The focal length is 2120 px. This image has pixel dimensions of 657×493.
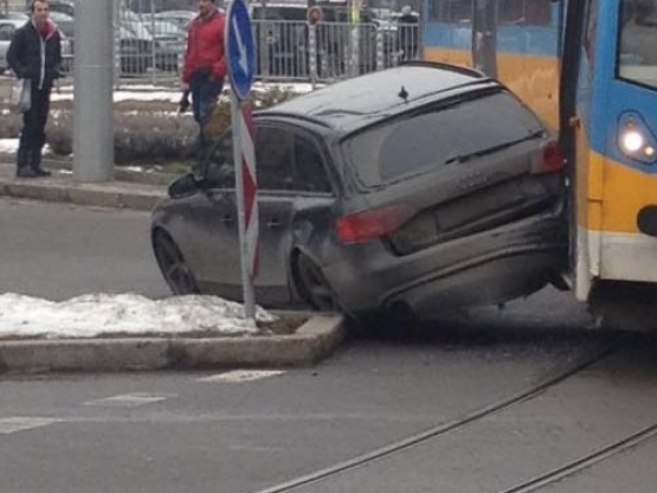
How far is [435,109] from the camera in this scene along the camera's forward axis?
1354cm

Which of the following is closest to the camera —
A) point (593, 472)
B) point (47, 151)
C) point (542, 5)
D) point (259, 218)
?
point (593, 472)

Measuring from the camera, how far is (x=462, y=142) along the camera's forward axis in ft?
43.2

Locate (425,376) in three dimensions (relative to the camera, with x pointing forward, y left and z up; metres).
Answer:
(11.83, -0.54, -0.73)

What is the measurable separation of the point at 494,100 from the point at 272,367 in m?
2.65

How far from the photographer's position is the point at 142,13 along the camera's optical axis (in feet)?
191

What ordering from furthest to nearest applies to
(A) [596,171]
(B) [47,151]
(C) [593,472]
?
1. (B) [47,151]
2. (A) [596,171]
3. (C) [593,472]

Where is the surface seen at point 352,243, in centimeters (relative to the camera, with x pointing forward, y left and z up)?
(1277, -14, 2)

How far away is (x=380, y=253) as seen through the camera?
12.7 meters

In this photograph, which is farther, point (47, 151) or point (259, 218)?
point (47, 151)

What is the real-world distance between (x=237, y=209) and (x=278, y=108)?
1.12m

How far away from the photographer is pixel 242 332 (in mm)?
12530

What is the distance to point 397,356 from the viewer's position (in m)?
12.7

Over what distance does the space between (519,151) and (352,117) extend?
1171 millimetres

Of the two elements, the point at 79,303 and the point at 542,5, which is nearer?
the point at 79,303

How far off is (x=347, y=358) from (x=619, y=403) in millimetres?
2307

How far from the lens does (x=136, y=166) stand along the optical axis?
1014 inches

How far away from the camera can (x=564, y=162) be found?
13142 millimetres

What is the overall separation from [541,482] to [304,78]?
3212 centimetres

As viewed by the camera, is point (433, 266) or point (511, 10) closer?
point (433, 266)

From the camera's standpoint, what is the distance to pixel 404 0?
2757 inches

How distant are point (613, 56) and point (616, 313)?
158 centimetres

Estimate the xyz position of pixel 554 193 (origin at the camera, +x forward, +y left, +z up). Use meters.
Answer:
(13.03, -1.39, 0.33)
